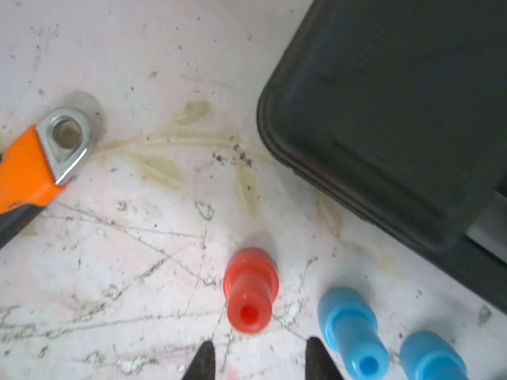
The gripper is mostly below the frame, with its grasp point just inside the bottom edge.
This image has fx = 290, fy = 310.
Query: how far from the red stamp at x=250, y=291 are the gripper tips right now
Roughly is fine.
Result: approx. 2 cm
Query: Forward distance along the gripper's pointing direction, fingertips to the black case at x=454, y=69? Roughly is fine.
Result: approx. 2 cm
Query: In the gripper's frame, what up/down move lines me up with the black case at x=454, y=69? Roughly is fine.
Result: up: 8 cm
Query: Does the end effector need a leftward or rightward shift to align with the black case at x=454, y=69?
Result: right
